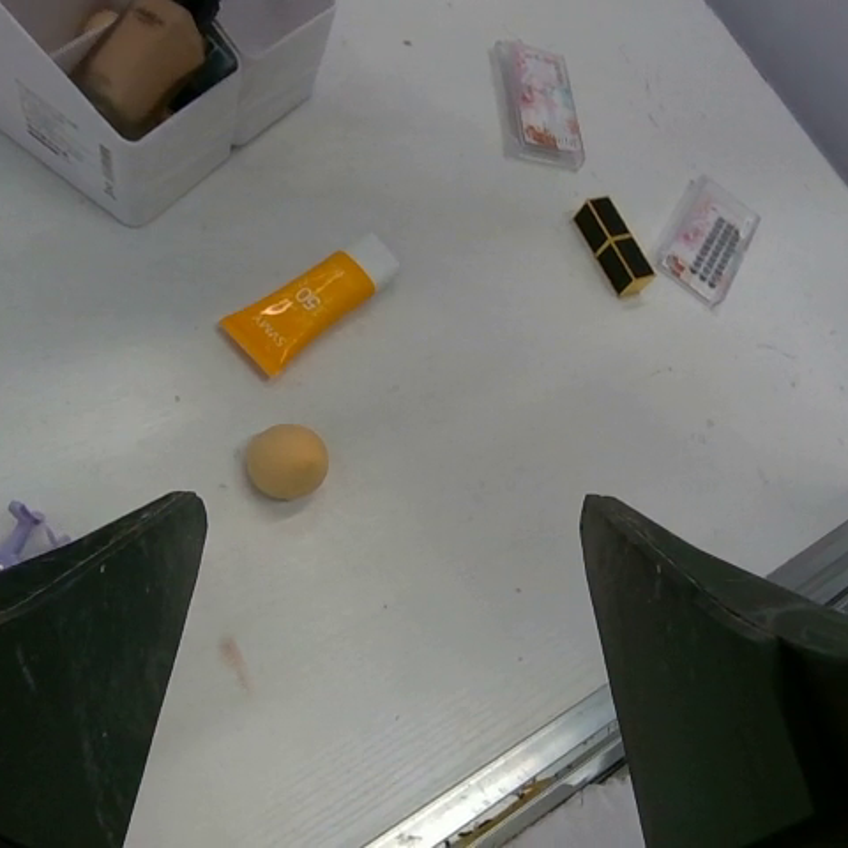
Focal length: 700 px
Operator: To put the orange tube at the beige egg-shaped sponge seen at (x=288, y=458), which way in the frame must it move? Answer with up or down.
Robot: down
Operator: Hey, how would you shift the white box seen at (x=6, y=53) so it ends up where the skin-tone bottle seen at (x=151, y=52) is? Use the camera's left/right, up/down and forward/back.
Robot: 7.0 cm right, then 0.3 cm up, then 0.4 cm forward
Operator: For a robot that picked up the skin-tone bottle, which way would it carry it to reach the beige egg-shaped sponge, left or right in the frame?
Robot: right
Operator: Which way across the photo must the orange tube be dragged so that it reaches the white box seen at (x=6, y=53)? Answer right or left.
Robot: left
Operator: If the camera-carrying gripper advances 28 cm, do the fingertips travel past the point even with the orange tube?
Robot: yes
Operator: Would the gripper fingertips overshoot the beige egg-shaped sponge given a forward move of 8 cm?
Robot: no
